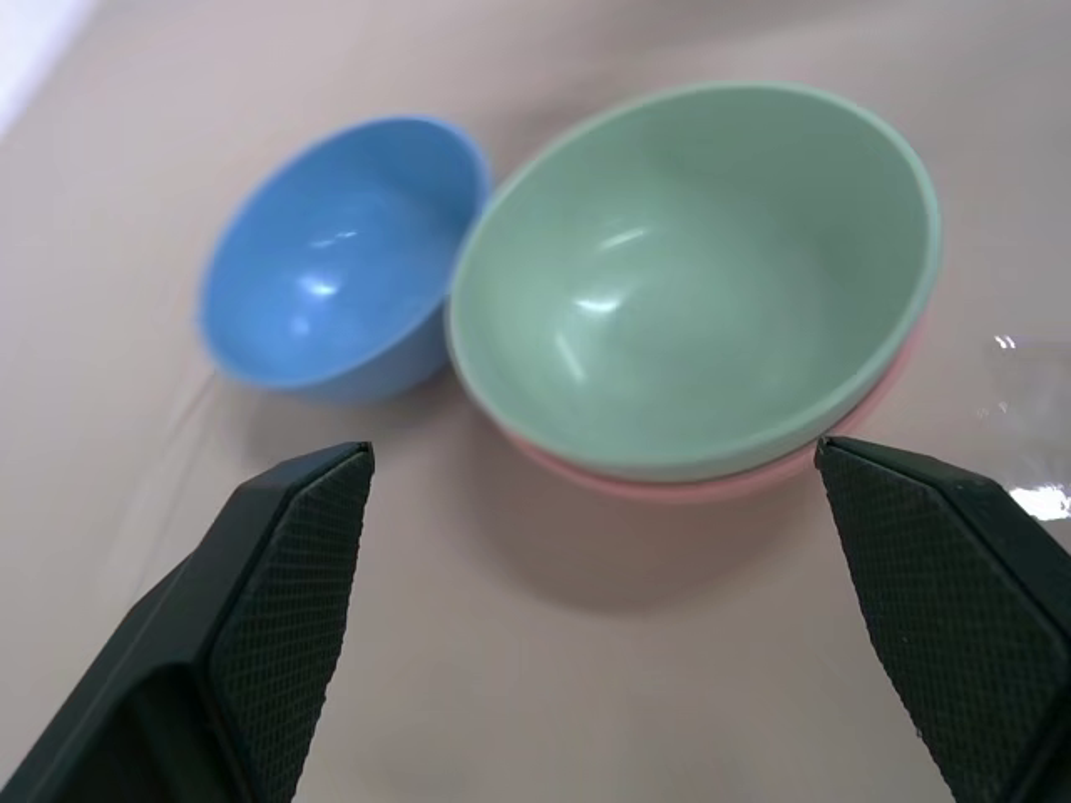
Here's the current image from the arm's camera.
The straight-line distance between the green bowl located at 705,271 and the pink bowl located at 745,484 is 0.101 meters.
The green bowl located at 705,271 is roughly 0.140 meters across.
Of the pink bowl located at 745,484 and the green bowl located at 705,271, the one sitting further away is the green bowl.
